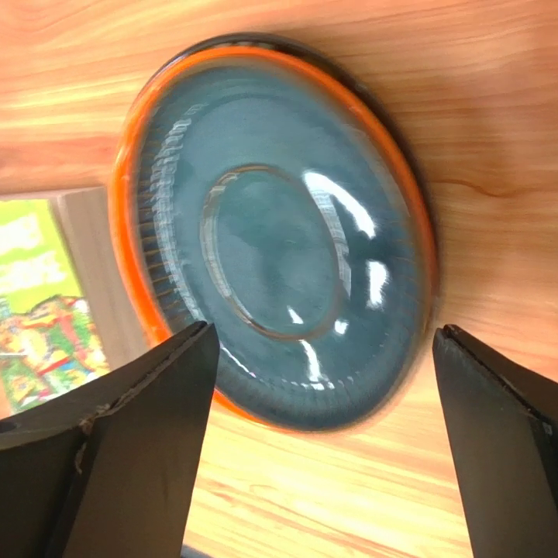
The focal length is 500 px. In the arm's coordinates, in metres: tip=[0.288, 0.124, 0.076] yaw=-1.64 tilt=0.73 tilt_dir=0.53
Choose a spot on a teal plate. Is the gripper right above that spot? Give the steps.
Teal plate: at (283, 244)
Going straight down, the gripper lands at: (375, 293)
Error right in the image ≈ -0.038 m
Error up in the image ≈ 0.015 m
Image right, in the arm's axes = (cos(yaw), sin(yaw)) = (cos(-1.64), sin(-1.64)) = (-0.069, -0.998)
Image up, in the arm's axes = (-sin(yaw), cos(yaw)) = (0.998, -0.069)
Move = error right × image right + error up × image up = -0.038 × (-0.069, -0.998) + 0.015 × (0.998, -0.069) = (0.018, 0.037) m
Goal = tip + move = (0.288, 0.124) + (0.018, 0.037) = (0.306, 0.161) m
Distance to move = √(0.018² + 0.037²) = 0.041 m
Lined up (within 0.02 m)? 0.041 ≥ 0.02, so no
